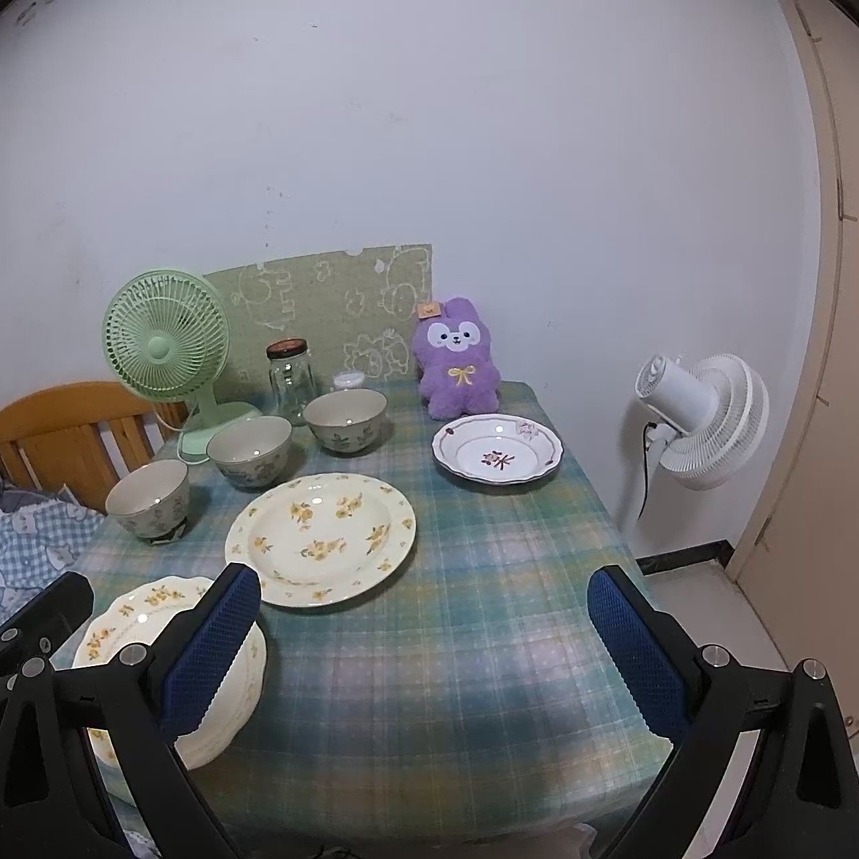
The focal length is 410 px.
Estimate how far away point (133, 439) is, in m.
0.787
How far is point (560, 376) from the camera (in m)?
0.801
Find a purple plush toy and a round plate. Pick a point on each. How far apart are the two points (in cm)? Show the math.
Purple plush toy: pixel (452, 344), depth ≈ 65.1 cm
Round plate: pixel (320, 538), depth ≈ 43.3 cm
Difference across the image ≈ 31.6 cm
Depth difference = 65.1 − 43.3 = 21.8 cm
Straight-line distance = √(difference across the image² + depth difference²) = √(31.6² + 21.8²) = 38.4 cm
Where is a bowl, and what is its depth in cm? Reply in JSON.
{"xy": [343, 410], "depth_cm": 61.6}
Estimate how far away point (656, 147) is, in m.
0.534
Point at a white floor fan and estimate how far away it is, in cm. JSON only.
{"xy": [713, 407], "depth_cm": 61.8}
